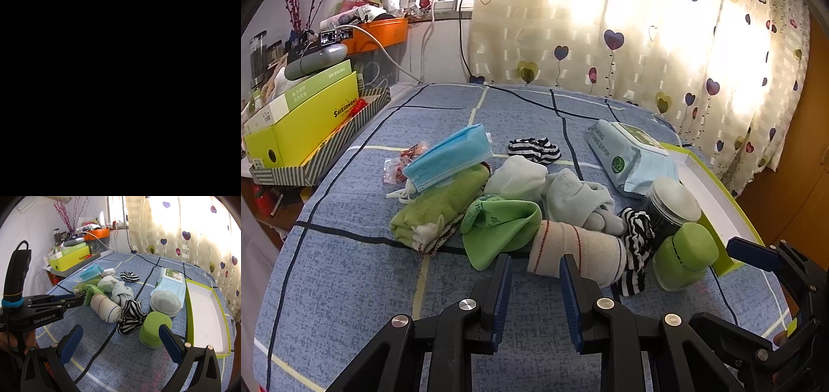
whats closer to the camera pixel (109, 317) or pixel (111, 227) pixel (109, 317)
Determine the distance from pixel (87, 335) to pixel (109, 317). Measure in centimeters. approximately 6.7 centimetres
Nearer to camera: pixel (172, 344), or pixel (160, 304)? pixel (172, 344)
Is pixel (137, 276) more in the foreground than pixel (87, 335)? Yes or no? no
